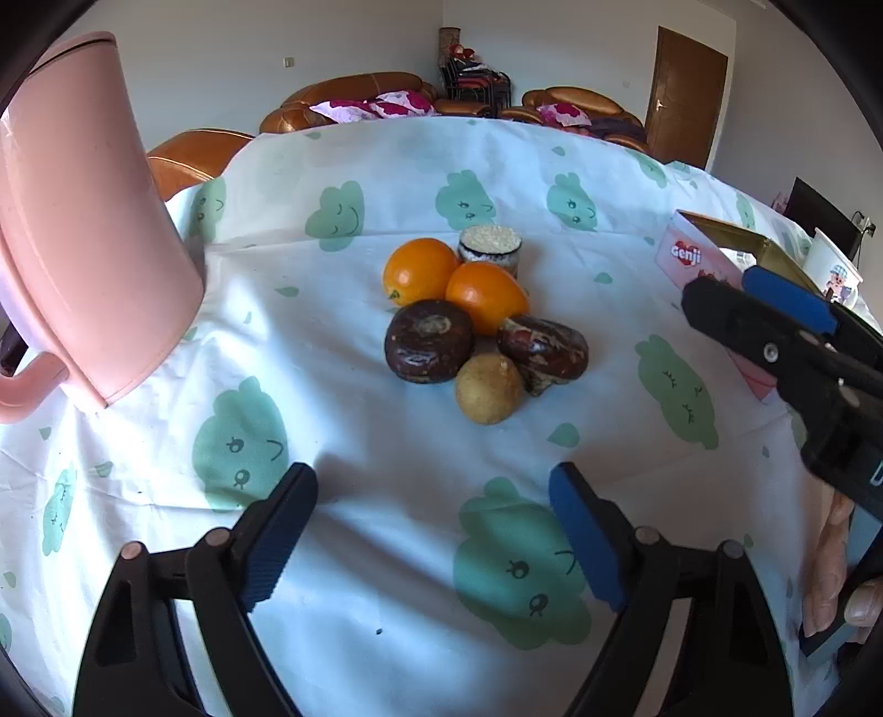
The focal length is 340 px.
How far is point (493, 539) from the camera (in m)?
0.103
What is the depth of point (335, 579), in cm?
9.1
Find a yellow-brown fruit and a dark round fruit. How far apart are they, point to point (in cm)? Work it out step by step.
Yellow-brown fruit: pixel (489, 389), depth ≈ 11.7 cm
Dark round fruit: pixel (429, 341), depth ≈ 13.1 cm
Gap in the image plane ≈ 2.8 cm
Depth gap = 13.1 − 11.7 = 1.4 cm
Distance = √(gap in the image plane² + depth gap²) = √(2.8² + 1.4²) = 3.1 cm
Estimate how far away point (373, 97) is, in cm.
201.5
